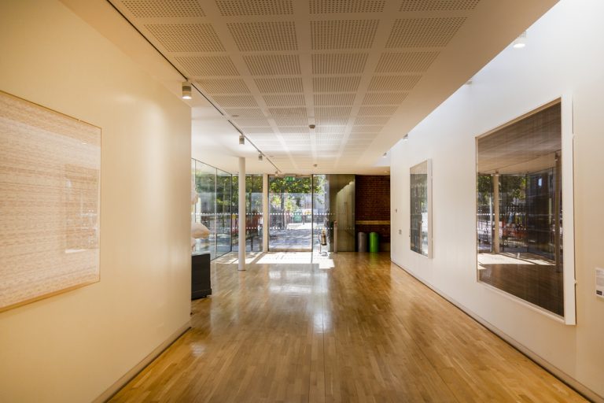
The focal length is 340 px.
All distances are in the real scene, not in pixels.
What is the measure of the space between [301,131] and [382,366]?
4.26 metres

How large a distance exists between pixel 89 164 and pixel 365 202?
12582mm

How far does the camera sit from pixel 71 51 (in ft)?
8.55

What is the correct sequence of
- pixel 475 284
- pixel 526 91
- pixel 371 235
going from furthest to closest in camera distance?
pixel 371 235 > pixel 475 284 > pixel 526 91

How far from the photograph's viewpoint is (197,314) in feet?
18.3

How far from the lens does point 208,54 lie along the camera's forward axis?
3359mm

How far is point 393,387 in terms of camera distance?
3209mm

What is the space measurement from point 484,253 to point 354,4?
3877 mm

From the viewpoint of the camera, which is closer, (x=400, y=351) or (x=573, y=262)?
(x=573, y=262)

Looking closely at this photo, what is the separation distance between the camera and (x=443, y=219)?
21.1ft

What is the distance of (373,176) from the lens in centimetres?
1470

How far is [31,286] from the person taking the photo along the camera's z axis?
7.18ft

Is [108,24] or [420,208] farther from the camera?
[420,208]

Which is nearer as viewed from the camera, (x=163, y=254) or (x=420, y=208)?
(x=163, y=254)

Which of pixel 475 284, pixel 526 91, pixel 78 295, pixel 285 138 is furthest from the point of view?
pixel 285 138

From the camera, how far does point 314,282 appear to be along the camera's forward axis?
7.96 m

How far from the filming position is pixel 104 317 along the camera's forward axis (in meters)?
2.97

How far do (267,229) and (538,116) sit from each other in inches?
457

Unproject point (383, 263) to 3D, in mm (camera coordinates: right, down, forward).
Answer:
(2590, 1964, 10906)

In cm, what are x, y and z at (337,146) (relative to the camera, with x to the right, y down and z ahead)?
(84, -128, 805)

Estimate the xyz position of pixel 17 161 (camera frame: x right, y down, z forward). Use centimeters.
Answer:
(-173, -24, 209)

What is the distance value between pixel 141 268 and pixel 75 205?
1.25 meters

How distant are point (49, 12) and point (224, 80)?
6.04ft
